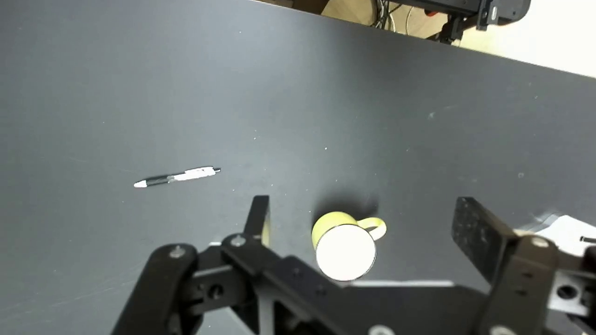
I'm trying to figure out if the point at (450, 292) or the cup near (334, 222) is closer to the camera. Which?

The point at (450, 292)

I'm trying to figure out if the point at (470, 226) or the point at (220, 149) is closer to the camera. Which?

The point at (470, 226)

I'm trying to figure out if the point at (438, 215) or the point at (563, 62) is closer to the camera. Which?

The point at (438, 215)

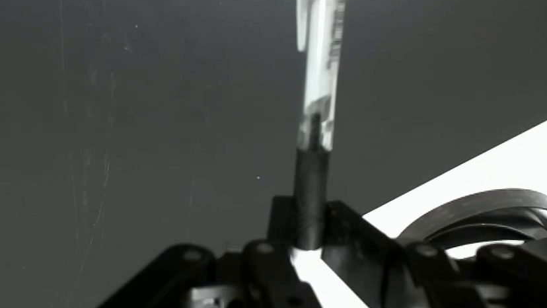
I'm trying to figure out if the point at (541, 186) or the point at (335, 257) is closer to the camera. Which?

The point at (335, 257)

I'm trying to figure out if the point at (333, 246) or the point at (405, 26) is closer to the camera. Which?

The point at (333, 246)

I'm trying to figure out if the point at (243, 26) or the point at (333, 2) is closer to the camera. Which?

The point at (333, 2)

